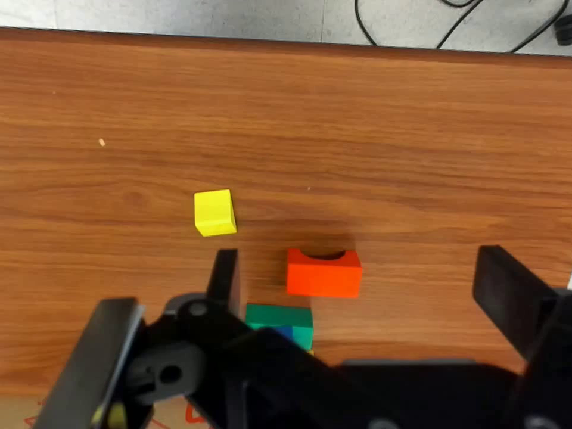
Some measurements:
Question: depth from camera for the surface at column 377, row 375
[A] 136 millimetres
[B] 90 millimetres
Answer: [B] 90 millimetres

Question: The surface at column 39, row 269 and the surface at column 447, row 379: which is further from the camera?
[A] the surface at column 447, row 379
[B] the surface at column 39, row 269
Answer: [B] the surface at column 39, row 269

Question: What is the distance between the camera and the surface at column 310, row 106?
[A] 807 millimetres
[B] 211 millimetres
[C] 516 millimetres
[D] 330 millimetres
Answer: [D] 330 millimetres

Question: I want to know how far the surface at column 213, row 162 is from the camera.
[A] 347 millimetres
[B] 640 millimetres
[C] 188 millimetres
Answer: [A] 347 millimetres

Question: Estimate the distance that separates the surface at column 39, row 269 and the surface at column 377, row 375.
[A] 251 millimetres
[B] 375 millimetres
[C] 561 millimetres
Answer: [B] 375 millimetres

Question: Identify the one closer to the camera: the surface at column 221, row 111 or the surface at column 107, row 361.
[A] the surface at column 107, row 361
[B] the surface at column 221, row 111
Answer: [A] the surface at column 107, row 361

